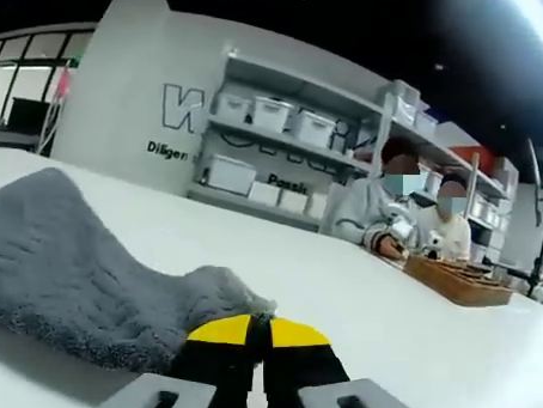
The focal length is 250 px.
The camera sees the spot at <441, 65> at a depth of 7 feet.
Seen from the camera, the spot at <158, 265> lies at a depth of 1 foot.
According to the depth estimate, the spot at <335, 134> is 9 feet from the camera.
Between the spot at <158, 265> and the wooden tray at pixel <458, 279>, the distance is 2 feet.
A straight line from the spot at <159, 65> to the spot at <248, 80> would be 3 feet long.
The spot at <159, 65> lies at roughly 7 feet from the camera.
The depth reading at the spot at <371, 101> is 9 feet.
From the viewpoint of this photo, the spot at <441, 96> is 9 feet away.
